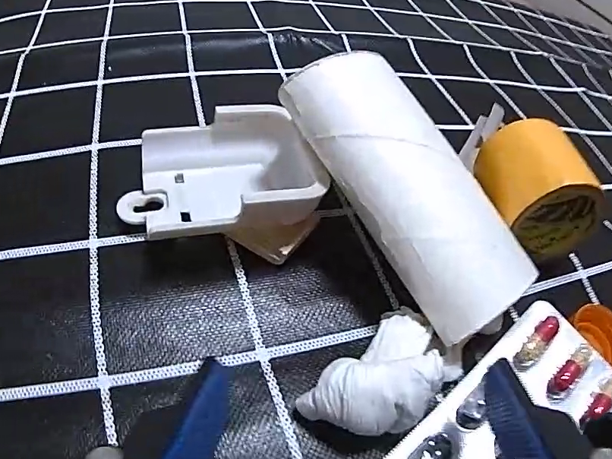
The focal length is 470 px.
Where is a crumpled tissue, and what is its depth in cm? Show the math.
Location: (383, 391)
Edges: (351, 357), (418, 420)
Apparent size = √((418 - 351)² + (420 - 357)²) = 92 px
Real size ≈ 2.4 cm
Depth = focal length × real size / apparent size = 470 × 2.4 / 92 = 12.3 cm
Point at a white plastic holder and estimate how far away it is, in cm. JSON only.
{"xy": [223, 178], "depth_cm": 16.6}
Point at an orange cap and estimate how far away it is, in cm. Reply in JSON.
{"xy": [603, 330], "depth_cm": 16.3}
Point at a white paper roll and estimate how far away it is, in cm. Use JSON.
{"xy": [405, 201], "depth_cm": 13.5}
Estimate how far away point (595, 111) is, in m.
0.319
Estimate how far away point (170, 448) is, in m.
0.079
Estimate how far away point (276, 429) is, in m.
0.120
